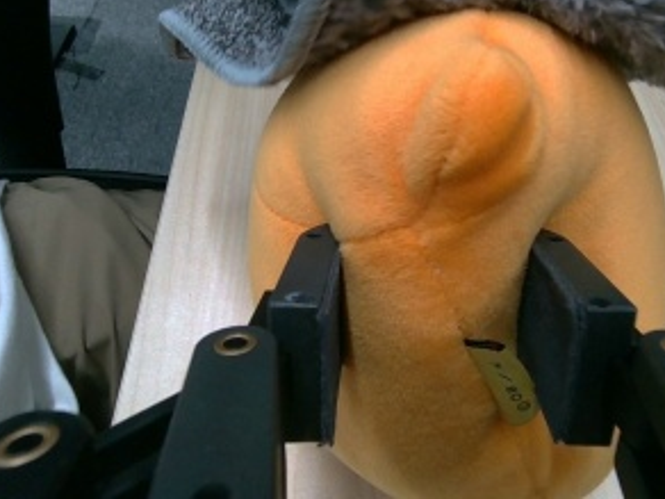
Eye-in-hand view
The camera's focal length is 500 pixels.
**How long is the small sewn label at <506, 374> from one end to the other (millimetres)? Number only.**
17

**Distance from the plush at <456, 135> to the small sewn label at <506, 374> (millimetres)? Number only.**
43

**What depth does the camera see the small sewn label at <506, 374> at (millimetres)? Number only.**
87

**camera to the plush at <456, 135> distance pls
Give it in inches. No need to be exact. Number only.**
3

